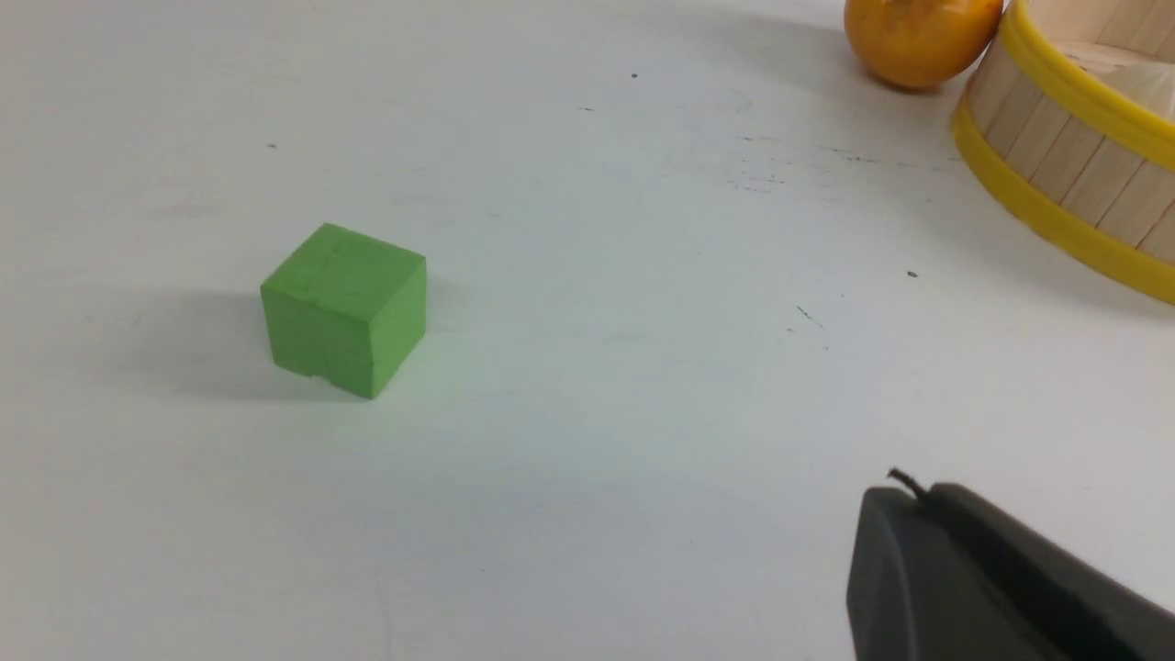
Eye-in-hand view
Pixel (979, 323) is 0 inches above the table.
